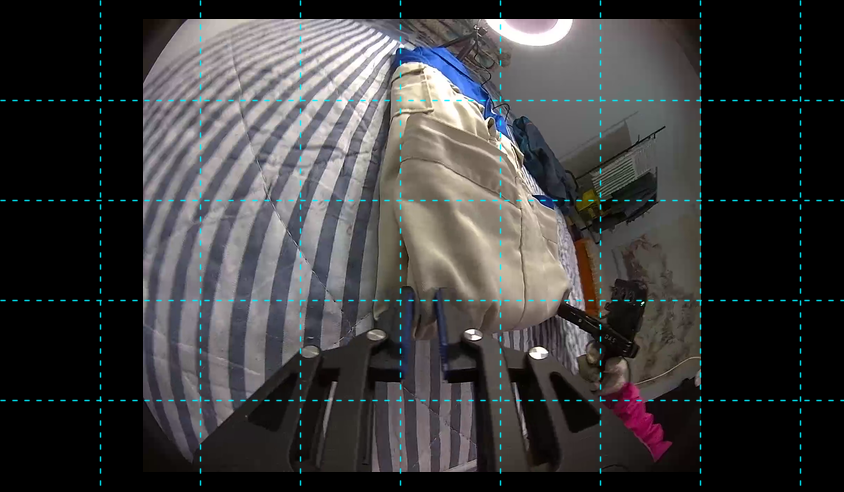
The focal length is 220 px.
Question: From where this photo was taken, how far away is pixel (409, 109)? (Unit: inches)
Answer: That's 7.1 in.

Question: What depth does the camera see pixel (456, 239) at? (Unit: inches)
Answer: 5.1 in or so.

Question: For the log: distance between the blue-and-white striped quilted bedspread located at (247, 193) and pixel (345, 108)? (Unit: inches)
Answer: It's about 5.1 in.

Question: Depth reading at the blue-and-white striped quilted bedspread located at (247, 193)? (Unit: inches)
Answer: The camera is 3.9 in from the blue-and-white striped quilted bedspread located at (247, 193).

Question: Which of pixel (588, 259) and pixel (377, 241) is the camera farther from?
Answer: Pixel (588, 259) is the more distant one.

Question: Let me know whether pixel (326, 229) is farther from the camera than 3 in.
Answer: yes

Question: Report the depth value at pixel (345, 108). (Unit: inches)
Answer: 6.8 in from the camera.

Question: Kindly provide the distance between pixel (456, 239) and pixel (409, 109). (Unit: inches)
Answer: Roughly 5.4 in in a straight line.

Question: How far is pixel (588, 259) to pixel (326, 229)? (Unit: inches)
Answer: It's about 80.5 in.

